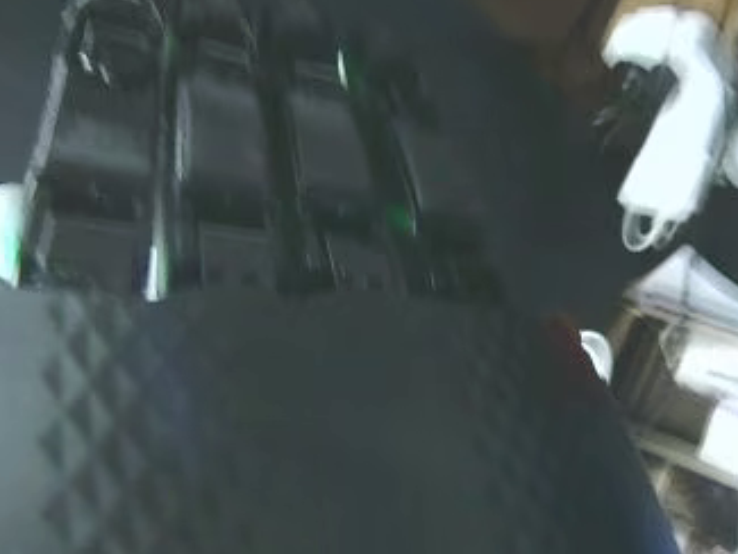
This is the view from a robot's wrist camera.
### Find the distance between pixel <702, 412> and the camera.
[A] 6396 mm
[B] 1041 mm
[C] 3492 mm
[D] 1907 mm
[B]

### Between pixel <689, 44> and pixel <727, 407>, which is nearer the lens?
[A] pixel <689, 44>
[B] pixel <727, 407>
[A]

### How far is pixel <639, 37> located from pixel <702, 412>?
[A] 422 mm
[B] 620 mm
[B]

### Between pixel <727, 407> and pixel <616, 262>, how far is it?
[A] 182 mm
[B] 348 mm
[B]

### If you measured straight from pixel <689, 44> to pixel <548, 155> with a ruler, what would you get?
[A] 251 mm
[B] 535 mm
[A]

